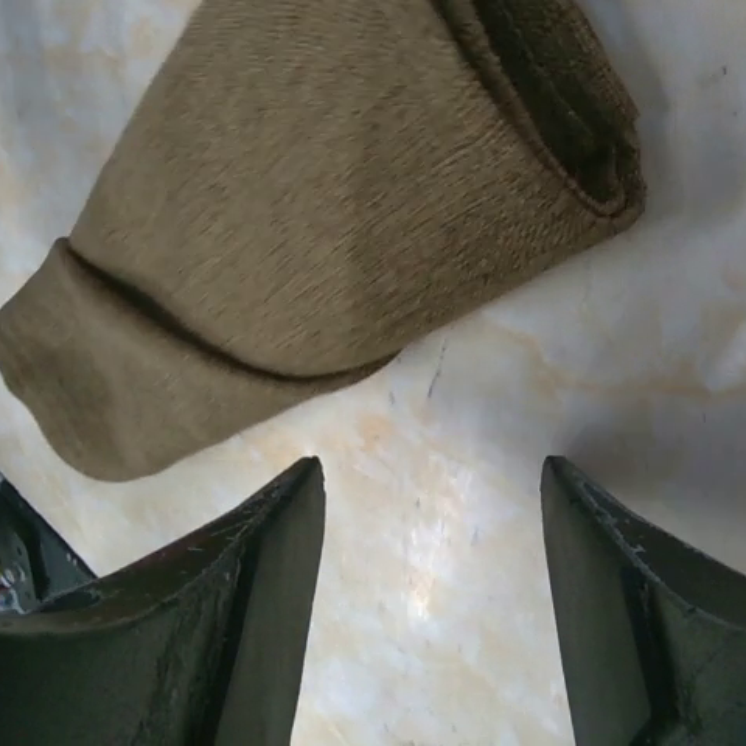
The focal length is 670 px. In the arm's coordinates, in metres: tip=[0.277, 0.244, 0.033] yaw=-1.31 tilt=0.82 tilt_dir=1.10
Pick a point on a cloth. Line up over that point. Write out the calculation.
Cloth: pixel (375, 156)
Spot straight below the gripper: (487, 438)
Gap right in the image ≈ -0.007 m
Gap up in the image ≈ 0.066 m
Image right, in the arm's axes = (cos(yaw), sin(yaw)) = (cos(-1.31), sin(-1.31)) = (0.258, -0.966)
Image up, in the arm's axes = (-sin(yaw), cos(yaw)) = (0.966, 0.258)
Move = gap right · image right + gap up · image up = -0.007 · (0.258, -0.966) + 0.066 · (0.966, 0.258) = (0.062, 0.024) m
Goal = tip + move = (0.277, 0.244) + (0.062, 0.024) = (0.339, 0.268) m
Length of the move = √(0.062² + 0.024²) = 0.066 m
Lined up to begin with (within 0.02 m)? 0.066 ≥ 0.02, so no
